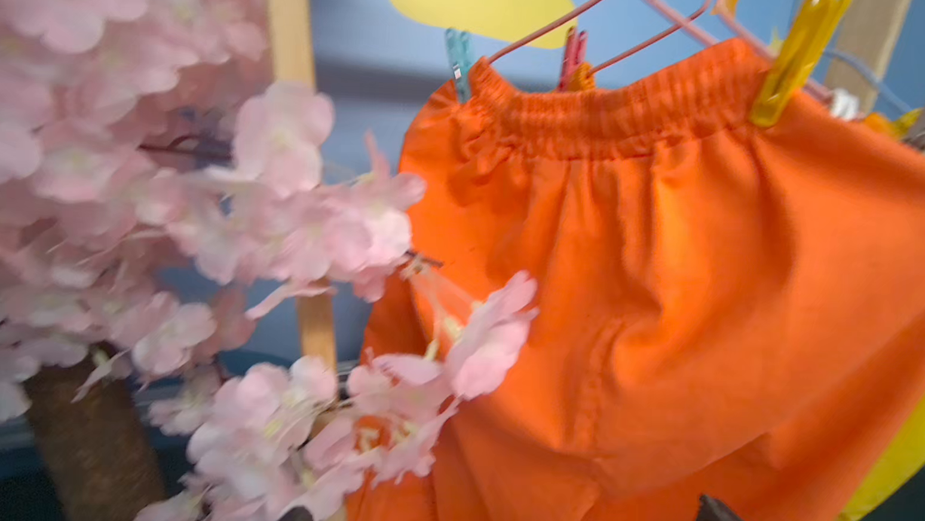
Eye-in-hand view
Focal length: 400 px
[request] Under 19 centimetres from my fingertips to the red clothespin seen at (570, 62)?
[reply] No
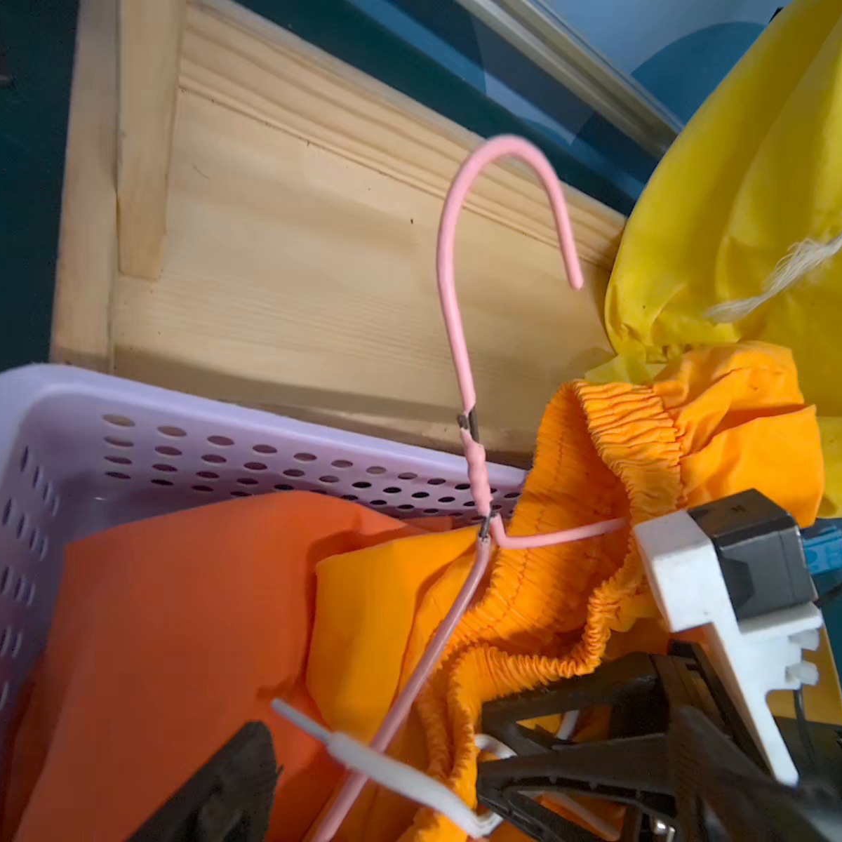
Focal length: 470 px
[request] Under 20 centimetres from my fingertips to the white drawstring seen at (807, 252)?
[reply] No
